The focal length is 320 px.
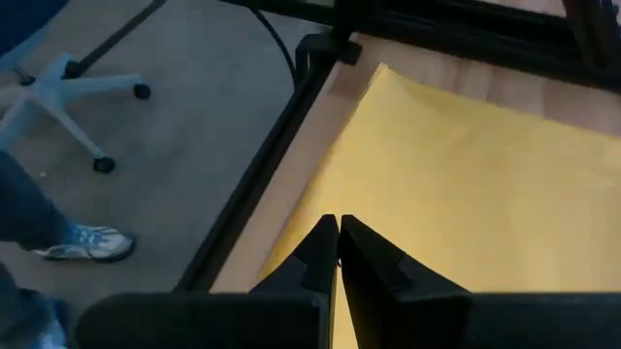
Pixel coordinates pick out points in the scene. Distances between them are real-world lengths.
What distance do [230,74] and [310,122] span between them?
1.198m

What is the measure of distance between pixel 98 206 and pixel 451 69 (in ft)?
3.626

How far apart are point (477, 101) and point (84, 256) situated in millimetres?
1069

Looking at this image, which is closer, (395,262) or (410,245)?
(395,262)

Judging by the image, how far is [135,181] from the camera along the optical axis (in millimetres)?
1056

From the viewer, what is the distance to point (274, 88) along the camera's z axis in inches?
50.84

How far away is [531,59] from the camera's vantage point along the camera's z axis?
292 millimetres

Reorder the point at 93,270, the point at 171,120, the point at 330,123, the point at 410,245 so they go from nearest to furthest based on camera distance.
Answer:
the point at 410,245 < the point at 330,123 < the point at 93,270 < the point at 171,120

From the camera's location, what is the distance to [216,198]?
40.28 inches

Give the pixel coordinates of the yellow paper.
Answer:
(306,227)

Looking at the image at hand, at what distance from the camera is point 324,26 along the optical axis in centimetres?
32.8

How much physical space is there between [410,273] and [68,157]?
4.491 feet

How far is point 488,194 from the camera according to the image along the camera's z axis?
0.221 meters

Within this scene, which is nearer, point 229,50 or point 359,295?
point 359,295

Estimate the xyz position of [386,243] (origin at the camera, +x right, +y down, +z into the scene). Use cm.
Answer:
(1.9, 1.8, 8.1)

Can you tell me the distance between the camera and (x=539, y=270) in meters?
0.192

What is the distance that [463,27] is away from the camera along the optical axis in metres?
0.323

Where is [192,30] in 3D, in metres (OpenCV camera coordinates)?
(-0.573, -0.704, 1.514)
